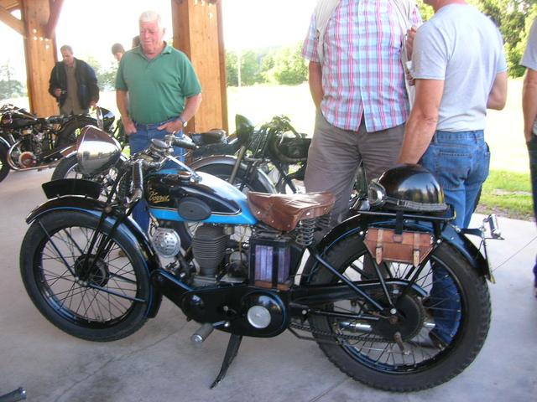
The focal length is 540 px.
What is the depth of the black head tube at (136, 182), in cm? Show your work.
Endpoints: (138, 160), (137, 200)
Actual span ≈ 16.9 cm
Span in pixels = √((138 − 137)² + (200 − 160)²) = 40 px
Distance = focal length × actual span ÷ span in pixels = 540 × 16.9 ÷ 40 = 228.2 cm
